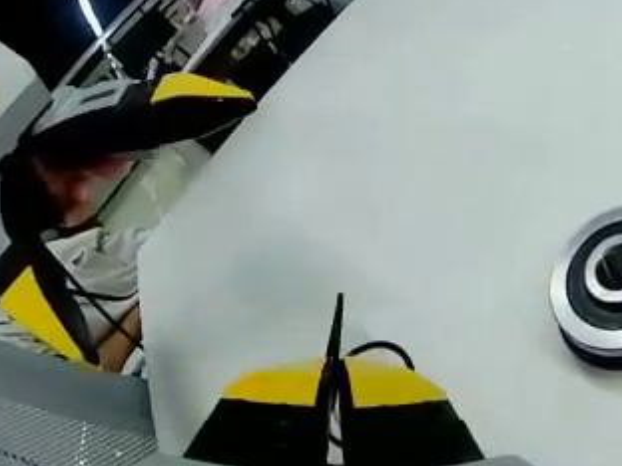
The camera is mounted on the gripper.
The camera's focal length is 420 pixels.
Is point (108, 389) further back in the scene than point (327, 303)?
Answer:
yes
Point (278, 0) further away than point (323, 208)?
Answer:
yes
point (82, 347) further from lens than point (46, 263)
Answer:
no
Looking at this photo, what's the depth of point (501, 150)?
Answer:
17.1 centimetres
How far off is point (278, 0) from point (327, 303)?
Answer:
66.5 centimetres
